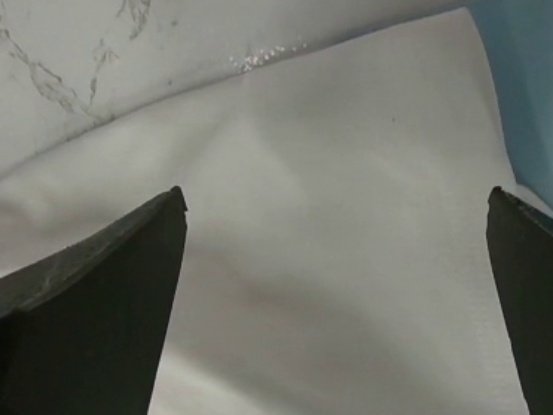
Relative to the gripper, the white cloth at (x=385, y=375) is on the right.
